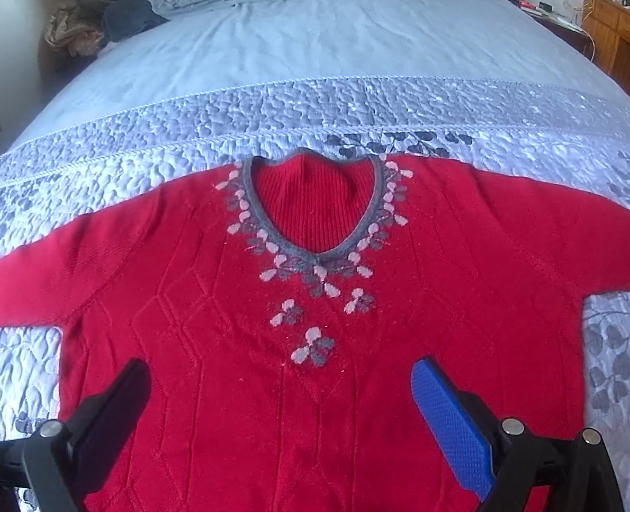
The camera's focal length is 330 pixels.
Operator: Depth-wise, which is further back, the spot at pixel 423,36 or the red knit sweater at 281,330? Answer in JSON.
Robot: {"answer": "spot at pixel 423,36"}
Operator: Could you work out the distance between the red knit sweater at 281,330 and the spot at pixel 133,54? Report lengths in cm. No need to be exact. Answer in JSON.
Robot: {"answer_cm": 96}
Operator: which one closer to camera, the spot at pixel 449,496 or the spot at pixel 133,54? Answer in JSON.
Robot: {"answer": "spot at pixel 449,496"}
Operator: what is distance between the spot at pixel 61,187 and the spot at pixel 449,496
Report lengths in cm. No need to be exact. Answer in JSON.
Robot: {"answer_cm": 58}
